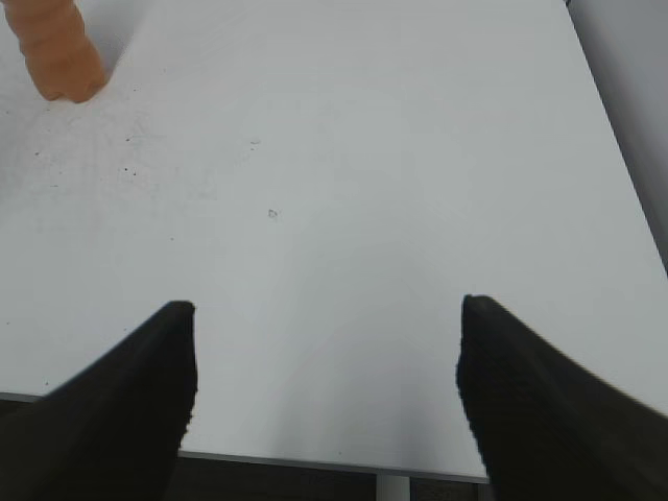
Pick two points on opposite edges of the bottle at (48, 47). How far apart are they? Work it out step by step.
Physical size: about 5.2 cm
Edge pixels: (25, 58), (84, 33)
Apparent size = sqrt((84 - 25)^2 + (58 - 33)^2) = 64 px
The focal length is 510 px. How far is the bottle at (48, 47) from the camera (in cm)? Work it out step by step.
Distance from the camera = focal length * physical size / apparent size = 510 * 5.2 / 64 = 41.4 cm
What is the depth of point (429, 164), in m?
0.47
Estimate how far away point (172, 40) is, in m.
0.55
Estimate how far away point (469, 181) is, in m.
0.46
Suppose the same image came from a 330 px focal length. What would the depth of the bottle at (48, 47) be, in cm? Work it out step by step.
Distance from the camera = focal length * physical size / apparent size = 330 * 5.2 / 64 = 26.8 cm
